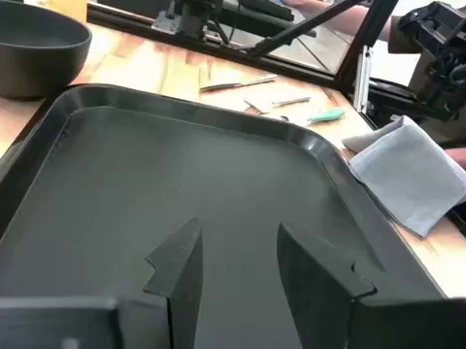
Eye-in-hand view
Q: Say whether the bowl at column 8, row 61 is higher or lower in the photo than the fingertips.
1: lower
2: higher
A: 2
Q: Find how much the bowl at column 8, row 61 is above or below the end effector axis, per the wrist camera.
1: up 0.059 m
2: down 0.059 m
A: 1
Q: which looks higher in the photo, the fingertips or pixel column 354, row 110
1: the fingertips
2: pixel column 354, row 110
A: 2
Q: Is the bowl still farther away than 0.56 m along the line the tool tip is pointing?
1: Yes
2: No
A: 2
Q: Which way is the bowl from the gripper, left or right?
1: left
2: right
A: 1
